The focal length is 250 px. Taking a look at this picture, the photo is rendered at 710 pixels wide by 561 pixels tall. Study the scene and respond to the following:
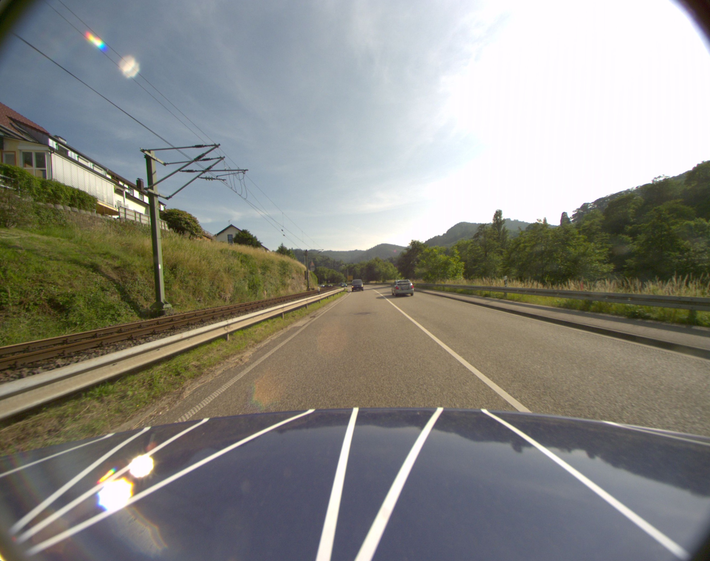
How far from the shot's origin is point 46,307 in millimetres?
8206

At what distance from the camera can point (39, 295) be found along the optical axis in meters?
8.28

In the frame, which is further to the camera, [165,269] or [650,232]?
[650,232]

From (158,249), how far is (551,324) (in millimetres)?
15980

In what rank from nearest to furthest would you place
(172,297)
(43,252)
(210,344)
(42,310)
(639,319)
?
(210,344) < (639,319) < (42,310) < (43,252) < (172,297)

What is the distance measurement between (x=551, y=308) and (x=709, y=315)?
15.2 feet

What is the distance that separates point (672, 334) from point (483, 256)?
5264 centimetres

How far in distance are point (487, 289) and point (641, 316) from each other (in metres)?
8.95

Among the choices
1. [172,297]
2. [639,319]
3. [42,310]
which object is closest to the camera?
[639,319]

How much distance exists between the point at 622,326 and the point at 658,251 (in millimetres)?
74007

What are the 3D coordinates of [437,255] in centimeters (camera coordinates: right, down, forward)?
(1034, -347, 3178)

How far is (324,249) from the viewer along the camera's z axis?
153 feet

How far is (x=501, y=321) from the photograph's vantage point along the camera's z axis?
8844mm

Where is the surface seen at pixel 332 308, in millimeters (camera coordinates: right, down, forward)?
(-1549, 1625, 15863)

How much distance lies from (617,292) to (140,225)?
103 ft

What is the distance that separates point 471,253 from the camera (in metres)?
55.6

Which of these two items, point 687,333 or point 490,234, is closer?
point 687,333

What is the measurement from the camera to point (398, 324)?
910 centimetres

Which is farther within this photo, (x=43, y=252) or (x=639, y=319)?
(x=43, y=252)

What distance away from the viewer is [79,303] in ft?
29.1

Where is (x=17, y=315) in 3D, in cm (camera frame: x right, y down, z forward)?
(-1033, 97, 759)

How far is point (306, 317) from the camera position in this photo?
11.8 meters

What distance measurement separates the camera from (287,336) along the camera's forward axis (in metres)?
8.14
